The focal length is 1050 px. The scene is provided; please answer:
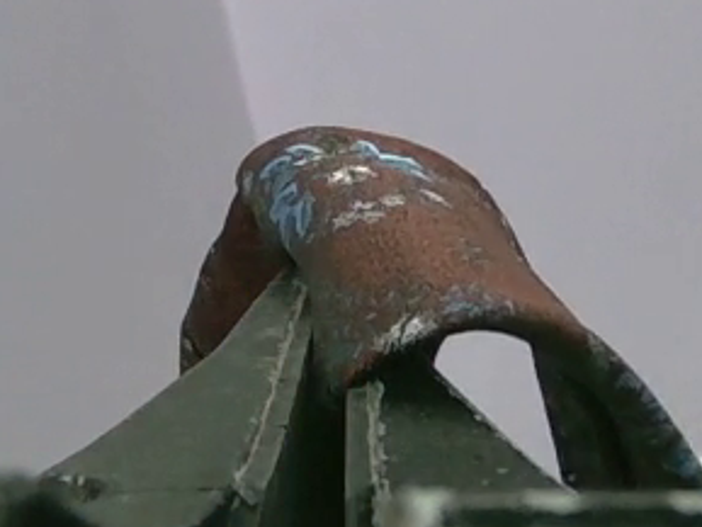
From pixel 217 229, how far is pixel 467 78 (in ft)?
0.76

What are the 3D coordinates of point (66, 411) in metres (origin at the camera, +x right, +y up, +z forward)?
(-0.186, -0.096, 0.703)

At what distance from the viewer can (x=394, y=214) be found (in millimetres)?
119

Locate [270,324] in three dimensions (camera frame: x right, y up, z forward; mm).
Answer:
(-9, -7, 118)

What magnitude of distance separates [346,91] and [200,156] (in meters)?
0.13

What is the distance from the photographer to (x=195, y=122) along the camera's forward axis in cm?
80.9

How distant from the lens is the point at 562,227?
825 mm

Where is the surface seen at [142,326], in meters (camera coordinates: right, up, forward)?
(-0.150, -0.044, 0.766)

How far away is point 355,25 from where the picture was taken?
818mm

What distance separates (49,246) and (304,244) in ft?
1.92

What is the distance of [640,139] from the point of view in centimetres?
75.3

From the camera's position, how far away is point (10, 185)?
646 millimetres

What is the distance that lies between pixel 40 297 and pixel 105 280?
0.06m

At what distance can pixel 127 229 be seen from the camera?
745 millimetres

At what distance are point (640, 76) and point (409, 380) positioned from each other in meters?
0.67

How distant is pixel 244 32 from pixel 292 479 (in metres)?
0.81

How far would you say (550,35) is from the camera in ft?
2.44

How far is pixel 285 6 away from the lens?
84.0cm
